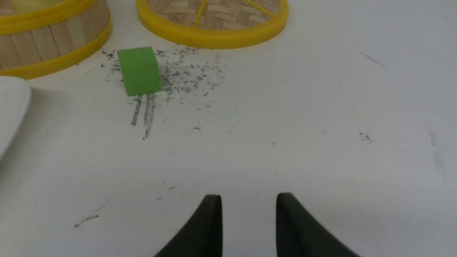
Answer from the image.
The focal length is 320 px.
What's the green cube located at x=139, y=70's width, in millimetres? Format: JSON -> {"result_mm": 36}
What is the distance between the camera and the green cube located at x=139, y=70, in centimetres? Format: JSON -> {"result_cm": 31.7}
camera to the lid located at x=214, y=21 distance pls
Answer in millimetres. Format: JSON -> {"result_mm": 434}
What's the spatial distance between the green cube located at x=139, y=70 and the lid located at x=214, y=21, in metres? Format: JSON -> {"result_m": 0.162}
